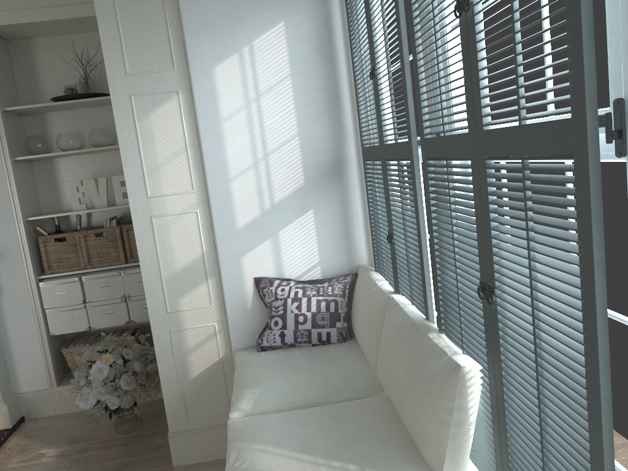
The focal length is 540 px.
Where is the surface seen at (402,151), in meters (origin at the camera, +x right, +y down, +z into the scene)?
(0.31, -0.30, 1.92)

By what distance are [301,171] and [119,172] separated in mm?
1852

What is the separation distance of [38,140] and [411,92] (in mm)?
2907

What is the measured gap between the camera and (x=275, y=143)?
2759mm

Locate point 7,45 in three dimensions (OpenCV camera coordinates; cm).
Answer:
(-216, -134, 383)

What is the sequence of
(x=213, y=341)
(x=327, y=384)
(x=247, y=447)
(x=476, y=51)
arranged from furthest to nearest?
(x=213, y=341), (x=327, y=384), (x=247, y=447), (x=476, y=51)

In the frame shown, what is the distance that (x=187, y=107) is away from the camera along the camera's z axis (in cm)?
272

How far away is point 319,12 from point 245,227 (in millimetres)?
1137

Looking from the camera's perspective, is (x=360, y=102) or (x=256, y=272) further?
(x=256, y=272)

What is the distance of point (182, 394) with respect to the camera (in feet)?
9.55

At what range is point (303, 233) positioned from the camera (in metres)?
2.84

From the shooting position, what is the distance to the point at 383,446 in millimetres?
1694

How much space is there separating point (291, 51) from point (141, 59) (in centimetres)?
74

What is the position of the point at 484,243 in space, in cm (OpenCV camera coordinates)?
(41, 2, 130)

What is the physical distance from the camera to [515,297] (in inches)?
46.3

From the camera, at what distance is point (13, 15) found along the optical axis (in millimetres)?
3460

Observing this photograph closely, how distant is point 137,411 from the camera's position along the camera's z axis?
3464 millimetres

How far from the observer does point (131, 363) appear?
329cm

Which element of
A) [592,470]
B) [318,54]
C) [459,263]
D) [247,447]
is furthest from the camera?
[318,54]

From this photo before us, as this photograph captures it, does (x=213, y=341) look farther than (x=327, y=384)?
Yes

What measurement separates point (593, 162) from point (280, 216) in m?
2.05

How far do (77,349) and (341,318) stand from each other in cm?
212

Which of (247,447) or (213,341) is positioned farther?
(213,341)
